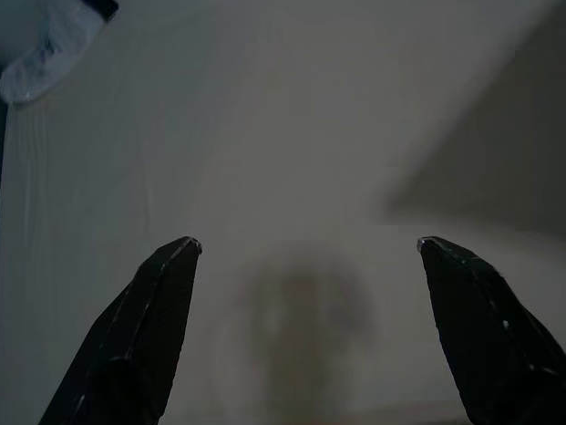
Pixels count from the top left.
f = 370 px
**Which is nearest the camera out of the point at (25, 274) and the point at (392, 96)?**
point at (392, 96)

**Which is closer to the camera if you compare the point at (86, 33) and the point at (318, 347)?**
point at (318, 347)

**Range to the point at (392, 42) in centimeters? A rough figure will do. Just the number.**
35

**I want to know how far the point at (373, 20) is from the camera. Answer in centimeters. A rough figure will do. Just the number.**
37

**How far is the point at (338, 141) from me, looking through this camera in centimeters? A rough figure will do. Just the number.**
33

